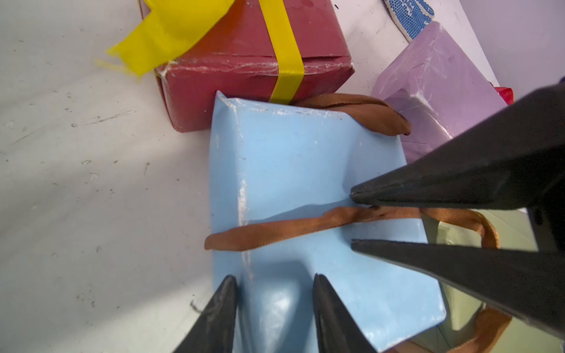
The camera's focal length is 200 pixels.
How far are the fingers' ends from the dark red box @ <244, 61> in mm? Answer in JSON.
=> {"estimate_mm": 114}
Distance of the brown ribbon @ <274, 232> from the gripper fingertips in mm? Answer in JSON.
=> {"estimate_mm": 25}
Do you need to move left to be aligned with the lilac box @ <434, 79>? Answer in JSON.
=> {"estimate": false}
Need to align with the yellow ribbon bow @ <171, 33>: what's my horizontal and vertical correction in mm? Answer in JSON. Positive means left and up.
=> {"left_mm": 48, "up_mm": 101}
